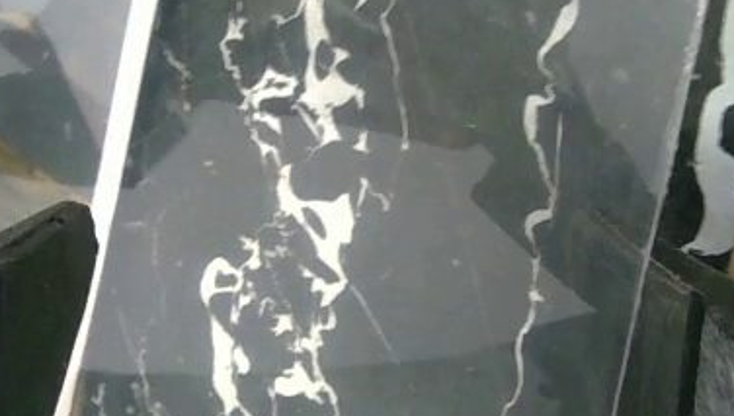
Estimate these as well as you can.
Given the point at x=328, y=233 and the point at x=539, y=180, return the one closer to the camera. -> the point at x=539, y=180
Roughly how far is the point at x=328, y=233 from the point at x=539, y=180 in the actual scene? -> approx. 6.5 cm
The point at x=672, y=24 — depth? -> approx. 14.9 cm
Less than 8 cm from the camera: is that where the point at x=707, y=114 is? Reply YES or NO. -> NO
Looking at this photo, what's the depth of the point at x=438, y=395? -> approx. 20.9 cm
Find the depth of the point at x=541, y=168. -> approx. 17.4 cm
